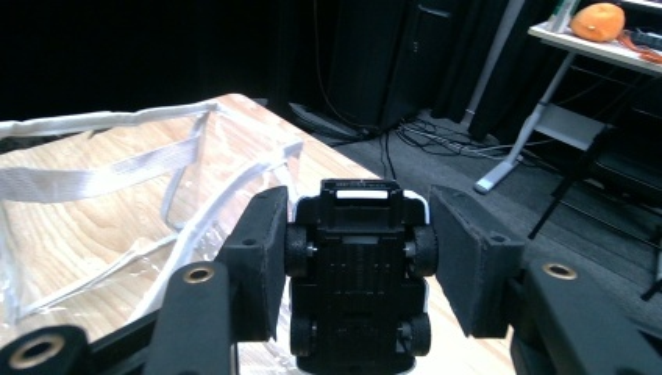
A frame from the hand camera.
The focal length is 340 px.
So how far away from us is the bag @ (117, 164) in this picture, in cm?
29.1 cm

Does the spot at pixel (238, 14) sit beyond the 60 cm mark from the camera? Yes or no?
Yes

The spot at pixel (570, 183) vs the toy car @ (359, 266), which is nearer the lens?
The toy car @ (359, 266)

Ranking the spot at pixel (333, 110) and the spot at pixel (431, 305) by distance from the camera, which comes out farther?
The spot at pixel (333, 110)

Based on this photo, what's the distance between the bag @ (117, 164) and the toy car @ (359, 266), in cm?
27.9 cm

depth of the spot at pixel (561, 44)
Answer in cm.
118.7 cm

